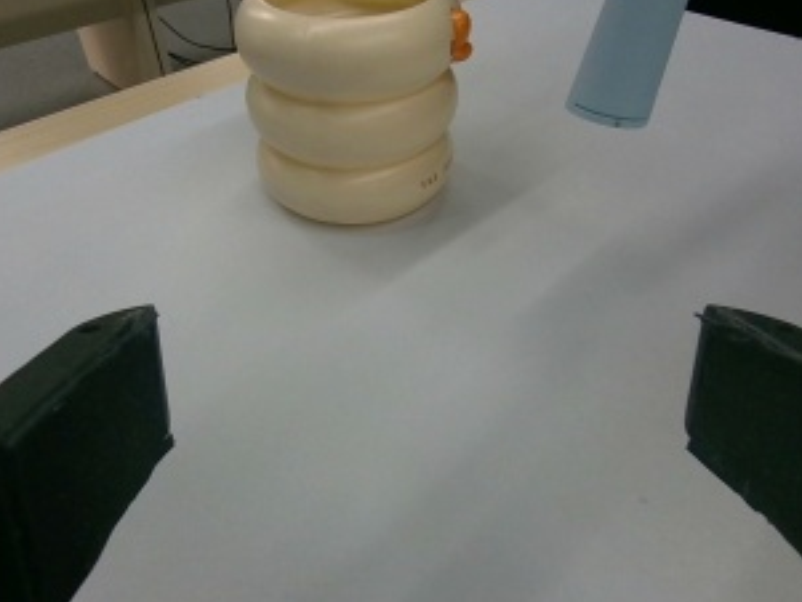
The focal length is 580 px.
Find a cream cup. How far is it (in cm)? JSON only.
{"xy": [358, 94], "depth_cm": 24.0}
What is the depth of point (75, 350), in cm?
7.6
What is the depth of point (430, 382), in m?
0.23
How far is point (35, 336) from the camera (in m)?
0.24
